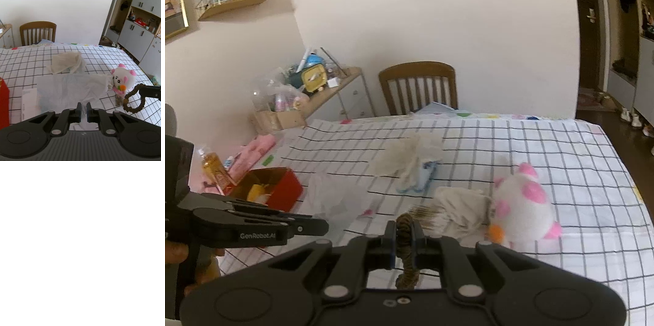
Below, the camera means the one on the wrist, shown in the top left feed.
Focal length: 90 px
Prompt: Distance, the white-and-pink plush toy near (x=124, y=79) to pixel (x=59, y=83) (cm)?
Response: It comes to 24.2 cm.

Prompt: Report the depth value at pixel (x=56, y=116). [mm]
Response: The camera is 90 mm from pixel (x=56, y=116).

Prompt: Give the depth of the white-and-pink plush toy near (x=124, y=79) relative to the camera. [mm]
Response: Looks like 313 mm.

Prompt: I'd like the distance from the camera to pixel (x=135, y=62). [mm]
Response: Its depth is about 2078 mm.

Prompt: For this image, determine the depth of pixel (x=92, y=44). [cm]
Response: Close to 140.4 cm.

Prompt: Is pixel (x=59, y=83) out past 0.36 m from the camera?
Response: Nope

